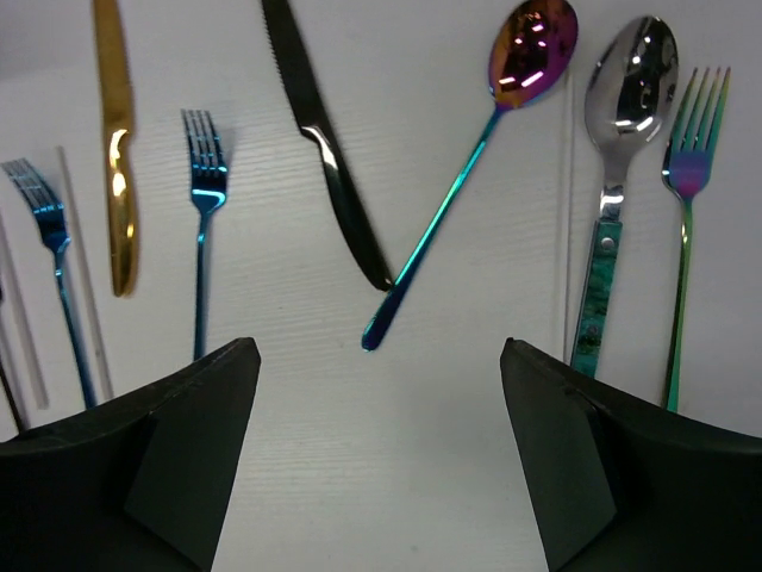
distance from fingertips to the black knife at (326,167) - 15.1 cm
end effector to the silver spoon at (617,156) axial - 12.8 cm
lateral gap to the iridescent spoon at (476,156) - 5.4 cm right
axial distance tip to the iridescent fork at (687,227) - 10.1 cm
